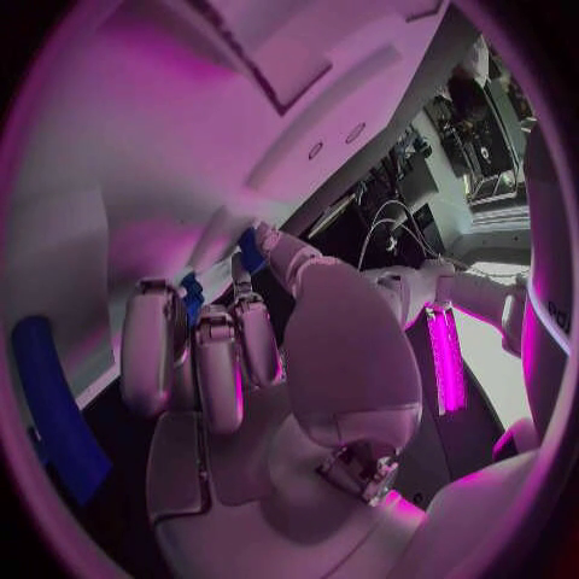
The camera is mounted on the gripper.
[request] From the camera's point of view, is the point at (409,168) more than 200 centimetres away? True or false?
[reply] false
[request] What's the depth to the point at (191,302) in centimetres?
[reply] 12.6 centimetres
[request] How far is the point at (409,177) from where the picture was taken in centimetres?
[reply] 97.0 centimetres
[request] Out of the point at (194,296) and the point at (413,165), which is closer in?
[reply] the point at (194,296)
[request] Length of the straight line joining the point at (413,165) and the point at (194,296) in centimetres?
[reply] 159.4 centimetres
